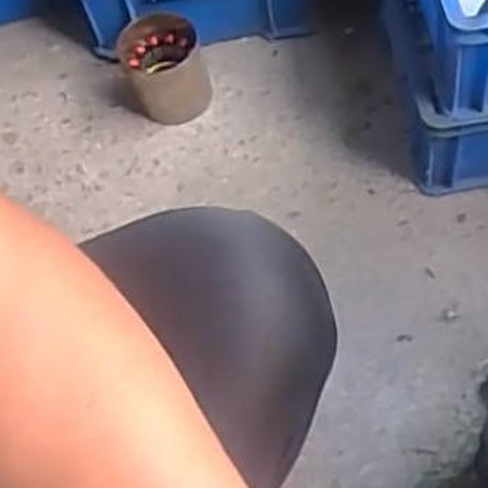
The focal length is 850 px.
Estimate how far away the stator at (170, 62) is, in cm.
103.4
